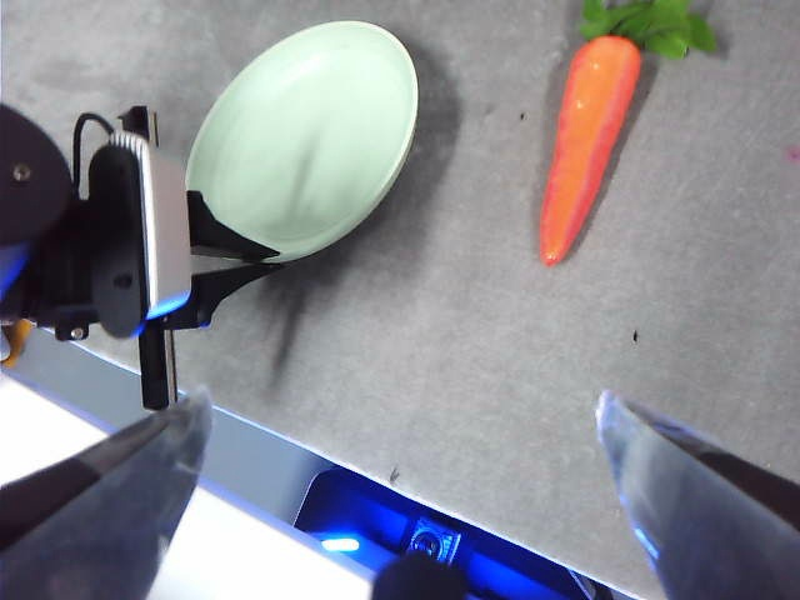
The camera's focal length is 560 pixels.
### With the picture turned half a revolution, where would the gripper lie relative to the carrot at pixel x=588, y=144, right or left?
right

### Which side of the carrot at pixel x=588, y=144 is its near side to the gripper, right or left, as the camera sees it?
left

